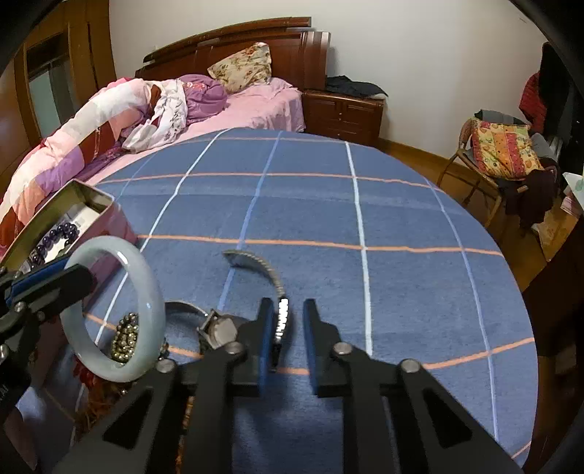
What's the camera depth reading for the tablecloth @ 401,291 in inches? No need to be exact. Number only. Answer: 5
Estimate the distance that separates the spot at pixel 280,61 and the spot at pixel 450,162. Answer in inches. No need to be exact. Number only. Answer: 51
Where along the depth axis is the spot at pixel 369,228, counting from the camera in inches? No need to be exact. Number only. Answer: 7
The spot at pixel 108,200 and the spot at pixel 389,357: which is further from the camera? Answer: spot at pixel 108,200
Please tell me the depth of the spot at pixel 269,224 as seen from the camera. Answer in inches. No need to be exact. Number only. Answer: 7
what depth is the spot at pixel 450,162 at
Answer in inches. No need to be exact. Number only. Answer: 35
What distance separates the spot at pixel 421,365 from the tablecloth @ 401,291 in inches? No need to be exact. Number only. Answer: 3
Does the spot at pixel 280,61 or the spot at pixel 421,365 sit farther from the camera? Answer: spot at pixel 280,61
